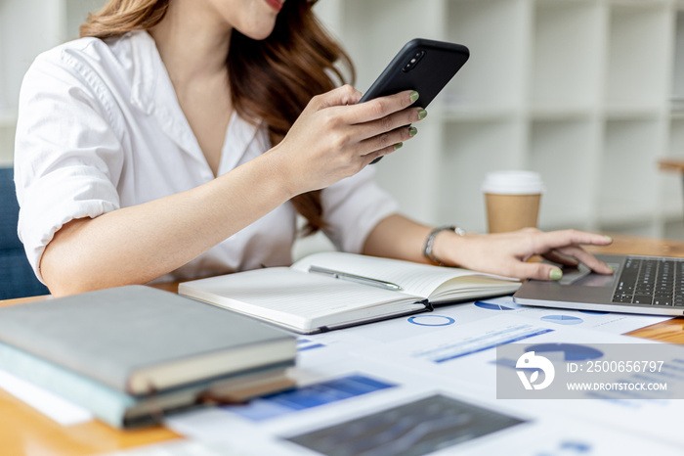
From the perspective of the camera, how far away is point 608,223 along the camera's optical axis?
9.96 ft

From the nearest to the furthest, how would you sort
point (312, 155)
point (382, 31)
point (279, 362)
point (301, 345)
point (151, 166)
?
point (279, 362), point (301, 345), point (312, 155), point (151, 166), point (382, 31)

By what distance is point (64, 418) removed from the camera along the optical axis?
19.4 inches

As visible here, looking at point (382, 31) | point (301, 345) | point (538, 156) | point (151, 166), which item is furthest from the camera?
point (538, 156)

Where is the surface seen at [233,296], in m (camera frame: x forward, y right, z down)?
(0.81, -0.13, 0.08)

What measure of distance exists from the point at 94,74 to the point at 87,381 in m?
0.69

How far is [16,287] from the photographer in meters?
1.17

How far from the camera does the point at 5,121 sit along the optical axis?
1725 millimetres

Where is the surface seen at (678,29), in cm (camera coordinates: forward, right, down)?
(329, 160, -94)

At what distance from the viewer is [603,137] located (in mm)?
3344

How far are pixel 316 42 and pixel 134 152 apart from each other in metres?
0.44

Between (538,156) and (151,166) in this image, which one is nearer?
(151,166)

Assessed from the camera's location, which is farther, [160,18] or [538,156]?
[538,156]

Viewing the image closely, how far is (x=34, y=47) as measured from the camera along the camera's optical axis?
5.75ft

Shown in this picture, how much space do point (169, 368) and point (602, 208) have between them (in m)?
2.95

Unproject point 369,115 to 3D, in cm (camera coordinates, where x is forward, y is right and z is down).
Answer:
(79, 3, -13)

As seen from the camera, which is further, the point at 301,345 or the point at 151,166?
the point at 151,166

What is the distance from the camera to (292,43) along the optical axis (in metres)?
1.33

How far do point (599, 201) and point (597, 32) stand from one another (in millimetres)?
856

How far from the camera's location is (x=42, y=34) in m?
1.73

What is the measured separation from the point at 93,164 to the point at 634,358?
70 centimetres

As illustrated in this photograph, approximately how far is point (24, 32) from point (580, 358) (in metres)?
1.66

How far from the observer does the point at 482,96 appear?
266 centimetres
